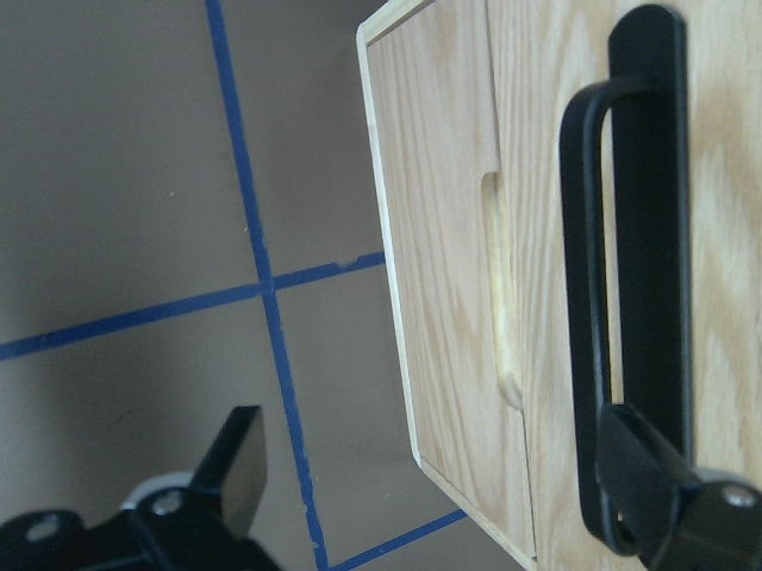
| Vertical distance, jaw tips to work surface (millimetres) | 246 |
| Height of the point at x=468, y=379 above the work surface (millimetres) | 107 |
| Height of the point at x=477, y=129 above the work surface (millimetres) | 146 |
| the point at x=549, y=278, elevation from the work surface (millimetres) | 193 |
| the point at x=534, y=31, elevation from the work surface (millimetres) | 194 |
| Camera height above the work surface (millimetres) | 380 |
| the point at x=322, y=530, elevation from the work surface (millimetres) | 0 |
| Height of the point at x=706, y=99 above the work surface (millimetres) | 265 |
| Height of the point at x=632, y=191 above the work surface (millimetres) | 243 |
